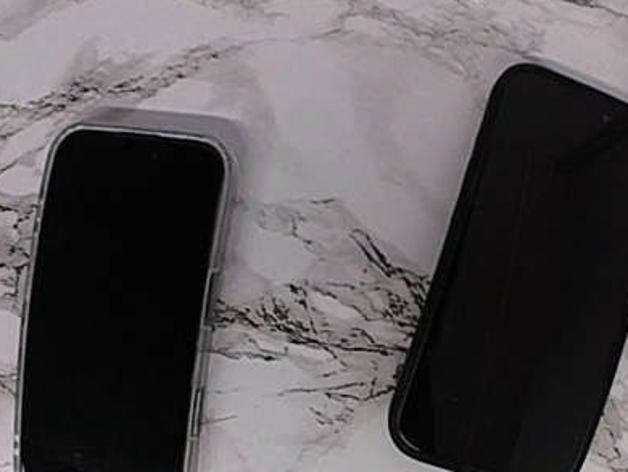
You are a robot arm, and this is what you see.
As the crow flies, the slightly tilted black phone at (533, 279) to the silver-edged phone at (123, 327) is 147 millimeters.
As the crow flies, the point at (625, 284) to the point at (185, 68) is 187 millimeters.
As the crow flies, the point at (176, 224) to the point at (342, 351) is 74 millimeters.
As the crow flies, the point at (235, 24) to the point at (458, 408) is 168 millimeters.
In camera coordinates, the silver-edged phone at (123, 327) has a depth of 190 millimeters.
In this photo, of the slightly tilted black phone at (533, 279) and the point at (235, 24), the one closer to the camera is the slightly tilted black phone at (533, 279).
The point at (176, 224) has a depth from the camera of 192 millimeters.
